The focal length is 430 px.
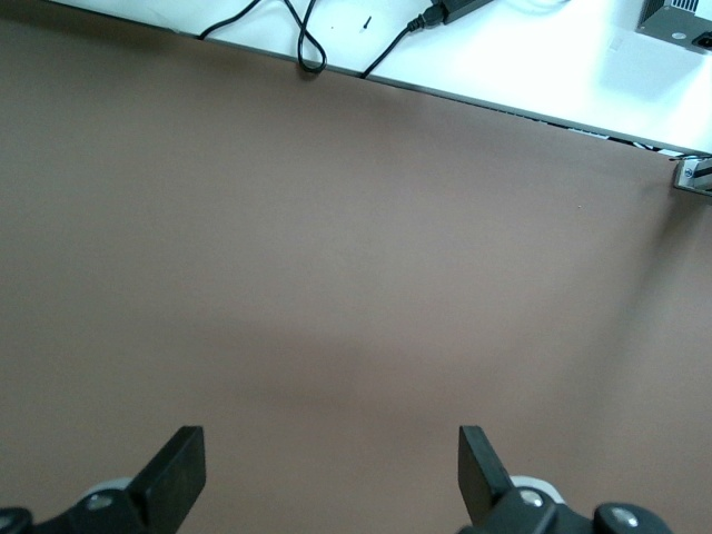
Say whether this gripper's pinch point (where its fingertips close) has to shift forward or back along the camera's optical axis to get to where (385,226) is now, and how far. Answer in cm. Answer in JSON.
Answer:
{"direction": "forward", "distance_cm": 41.6}

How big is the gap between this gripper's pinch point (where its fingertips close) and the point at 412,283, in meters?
0.429

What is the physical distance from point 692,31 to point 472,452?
70.8 centimetres

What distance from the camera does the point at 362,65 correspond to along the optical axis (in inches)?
22.88

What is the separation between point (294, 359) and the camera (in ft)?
1.896

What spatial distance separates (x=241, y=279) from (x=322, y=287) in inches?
4.21

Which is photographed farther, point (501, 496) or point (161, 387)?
point (161, 387)

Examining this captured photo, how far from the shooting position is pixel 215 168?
570 mm

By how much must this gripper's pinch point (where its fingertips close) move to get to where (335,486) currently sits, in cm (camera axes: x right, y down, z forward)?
(-2.2, 22.9, 41.8)

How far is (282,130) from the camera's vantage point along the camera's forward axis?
57.3 centimetres

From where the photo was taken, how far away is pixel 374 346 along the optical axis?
0.582 metres

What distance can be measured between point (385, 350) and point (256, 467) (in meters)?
0.234

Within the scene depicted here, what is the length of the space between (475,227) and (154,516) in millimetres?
532

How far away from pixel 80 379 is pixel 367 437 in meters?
0.390

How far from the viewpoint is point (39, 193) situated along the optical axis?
0.561 m

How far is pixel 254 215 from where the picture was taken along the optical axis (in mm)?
573

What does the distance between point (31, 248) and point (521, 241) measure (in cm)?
65.3

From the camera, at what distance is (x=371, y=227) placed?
22.83 inches

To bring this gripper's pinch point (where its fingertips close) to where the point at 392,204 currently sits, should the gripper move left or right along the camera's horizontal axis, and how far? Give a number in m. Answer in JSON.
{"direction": "right", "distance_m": 0.054}

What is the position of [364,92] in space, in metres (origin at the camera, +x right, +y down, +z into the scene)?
(0.006, -0.240, 0.577)

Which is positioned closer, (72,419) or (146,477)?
(146,477)

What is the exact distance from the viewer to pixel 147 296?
56.9 centimetres

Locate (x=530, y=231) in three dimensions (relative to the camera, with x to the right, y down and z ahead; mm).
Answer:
(234, -55, 589)

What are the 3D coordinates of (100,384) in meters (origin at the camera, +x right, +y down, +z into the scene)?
(-0.344, 0.149, 0.568)
